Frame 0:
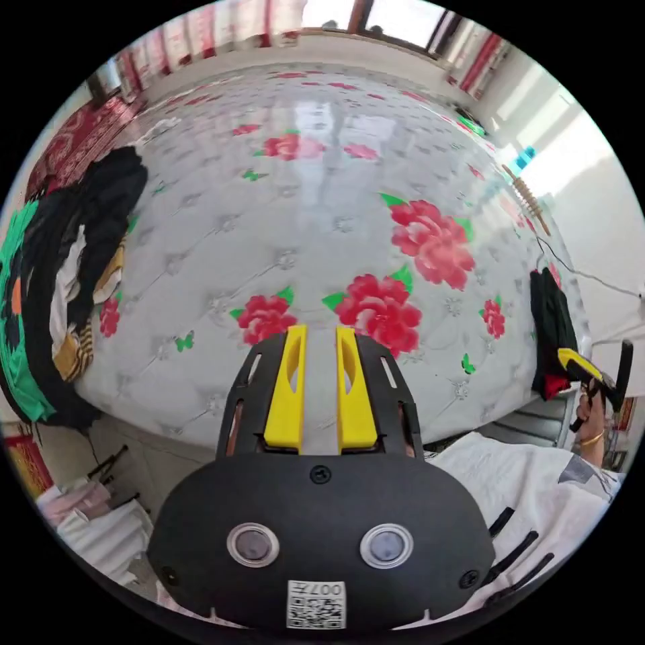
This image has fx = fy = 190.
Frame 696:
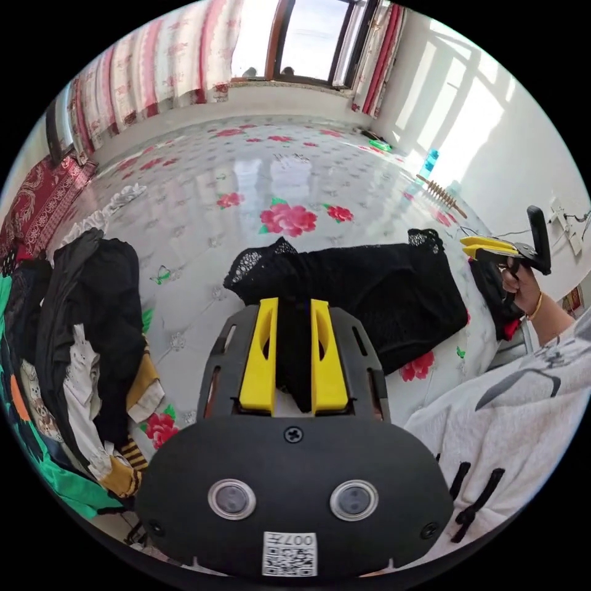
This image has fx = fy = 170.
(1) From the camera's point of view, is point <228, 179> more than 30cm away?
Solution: Yes
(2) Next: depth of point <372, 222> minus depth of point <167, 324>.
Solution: Roughly 19cm
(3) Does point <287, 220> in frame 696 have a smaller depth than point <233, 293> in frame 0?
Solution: No
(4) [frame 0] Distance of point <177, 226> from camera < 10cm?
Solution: No
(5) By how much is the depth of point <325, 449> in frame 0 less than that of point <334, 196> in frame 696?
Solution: 25cm
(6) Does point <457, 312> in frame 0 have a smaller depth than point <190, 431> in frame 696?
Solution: No
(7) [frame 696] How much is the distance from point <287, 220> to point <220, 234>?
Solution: Roughly 16cm
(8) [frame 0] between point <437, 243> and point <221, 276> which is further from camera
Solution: Point <437, 243>
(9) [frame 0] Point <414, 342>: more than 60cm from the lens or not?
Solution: No
